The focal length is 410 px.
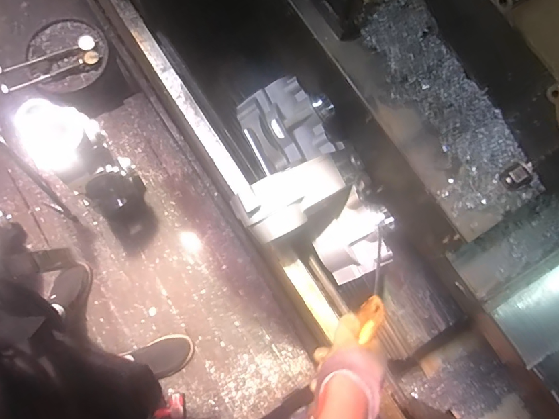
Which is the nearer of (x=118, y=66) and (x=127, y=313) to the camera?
(x=127, y=313)

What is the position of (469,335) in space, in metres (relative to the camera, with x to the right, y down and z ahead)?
(0.561, 0.373, 1.212)

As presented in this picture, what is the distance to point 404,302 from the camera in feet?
3.467

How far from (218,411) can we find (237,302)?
0.344 metres

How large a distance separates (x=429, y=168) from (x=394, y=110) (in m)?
0.138

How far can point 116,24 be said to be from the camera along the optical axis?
4.777ft

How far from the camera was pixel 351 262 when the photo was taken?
878 mm

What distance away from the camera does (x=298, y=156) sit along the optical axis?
2.881 ft

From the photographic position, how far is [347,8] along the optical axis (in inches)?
31.71

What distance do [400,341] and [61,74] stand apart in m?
1.363

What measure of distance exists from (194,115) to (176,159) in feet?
1.717

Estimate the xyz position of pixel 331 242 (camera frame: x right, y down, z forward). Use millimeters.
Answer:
(110, 71, 871)

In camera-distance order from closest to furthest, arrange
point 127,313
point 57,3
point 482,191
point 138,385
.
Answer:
point 138,385
point 482,191
point 127,313
point 57,3

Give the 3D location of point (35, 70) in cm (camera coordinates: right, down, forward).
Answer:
(-83.5, -47.3, 138.1)

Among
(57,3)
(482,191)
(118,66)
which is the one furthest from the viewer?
(57,3)

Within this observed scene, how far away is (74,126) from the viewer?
1071 mm

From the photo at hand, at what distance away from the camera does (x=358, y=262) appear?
875 mm

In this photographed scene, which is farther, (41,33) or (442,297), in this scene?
(41,33)

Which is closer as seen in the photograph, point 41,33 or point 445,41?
point 445,41

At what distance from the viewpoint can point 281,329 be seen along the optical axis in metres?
1.331

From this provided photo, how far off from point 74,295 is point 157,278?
0.268m

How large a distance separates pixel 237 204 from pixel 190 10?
70.4 centimetres

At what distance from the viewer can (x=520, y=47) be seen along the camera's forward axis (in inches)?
30.20
